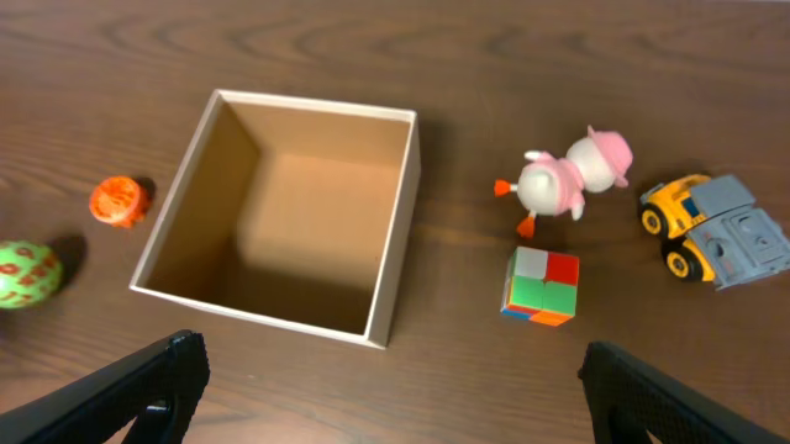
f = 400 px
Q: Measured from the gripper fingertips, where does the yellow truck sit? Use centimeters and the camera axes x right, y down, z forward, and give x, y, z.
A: (25.0, -2.9, 21.6)
